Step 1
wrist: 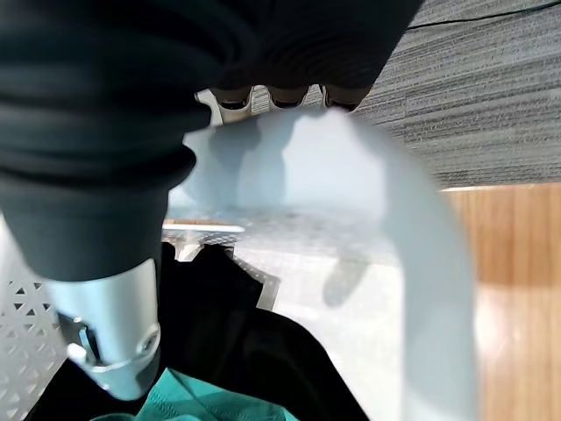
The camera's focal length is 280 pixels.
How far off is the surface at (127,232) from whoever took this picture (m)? approx. 0.061 metres
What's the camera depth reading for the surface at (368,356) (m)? approx. 0.132 metres
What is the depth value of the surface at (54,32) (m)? approx. 0.038 metres
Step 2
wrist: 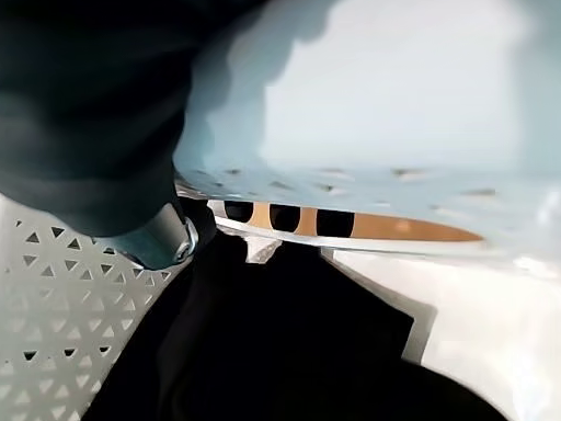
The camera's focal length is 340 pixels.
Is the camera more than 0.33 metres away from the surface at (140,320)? no
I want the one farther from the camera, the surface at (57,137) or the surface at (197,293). the surface at (197,293)
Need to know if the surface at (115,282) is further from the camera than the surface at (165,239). yes
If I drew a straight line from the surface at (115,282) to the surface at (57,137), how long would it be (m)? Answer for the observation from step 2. approx. 0.147 metres
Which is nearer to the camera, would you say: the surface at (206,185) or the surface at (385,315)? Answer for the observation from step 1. the surface at (206,185)
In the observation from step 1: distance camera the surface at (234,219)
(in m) approx. 0.129 metres
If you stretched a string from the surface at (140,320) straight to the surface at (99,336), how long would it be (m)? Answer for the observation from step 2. approx. 0.022 metres
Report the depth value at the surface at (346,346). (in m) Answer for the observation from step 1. approx. 0.135 metres
